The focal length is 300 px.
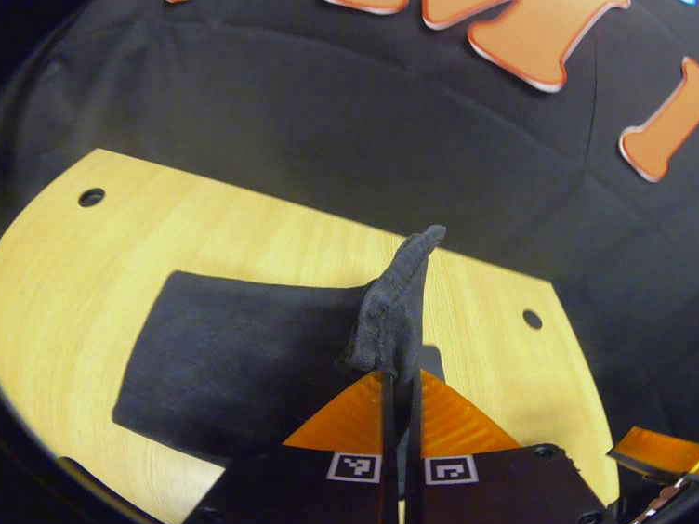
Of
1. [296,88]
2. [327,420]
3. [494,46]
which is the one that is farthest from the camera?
[296,88]

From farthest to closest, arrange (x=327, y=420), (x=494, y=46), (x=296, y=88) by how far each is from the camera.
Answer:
1. (x=296, y=88)
2. (x=494, y=46)
3. (x=327, y=420)

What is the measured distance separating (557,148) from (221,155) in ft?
1.644

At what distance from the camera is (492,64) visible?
9.83 inches

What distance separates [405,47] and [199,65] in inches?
10.49

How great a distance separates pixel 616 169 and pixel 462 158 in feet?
0.833

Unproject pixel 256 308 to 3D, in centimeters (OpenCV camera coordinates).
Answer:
(-11.0, 6.2, 33.0)

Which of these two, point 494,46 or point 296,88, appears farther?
point 296,88

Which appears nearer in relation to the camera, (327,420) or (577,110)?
(327,420)

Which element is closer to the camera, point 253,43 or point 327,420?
point 327,420

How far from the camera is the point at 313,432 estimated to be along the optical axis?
0.089 meters

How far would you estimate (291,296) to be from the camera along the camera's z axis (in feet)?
1.160

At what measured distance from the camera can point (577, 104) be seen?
24.2 centimetres

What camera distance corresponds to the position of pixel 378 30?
0.243 m

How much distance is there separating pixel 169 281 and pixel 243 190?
231 millimetres

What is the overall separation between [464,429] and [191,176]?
0.548 meters

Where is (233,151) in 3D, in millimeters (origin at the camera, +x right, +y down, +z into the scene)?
(-186, -187, 408)

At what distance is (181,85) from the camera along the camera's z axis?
0.962 ft

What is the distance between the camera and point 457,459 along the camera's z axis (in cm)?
6.5

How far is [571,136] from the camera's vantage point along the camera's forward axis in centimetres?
28.4

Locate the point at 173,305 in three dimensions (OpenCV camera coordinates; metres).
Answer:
(-0.208, 0.058, 0.300)

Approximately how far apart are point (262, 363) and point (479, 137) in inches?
15.84

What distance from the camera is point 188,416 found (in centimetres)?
20.8
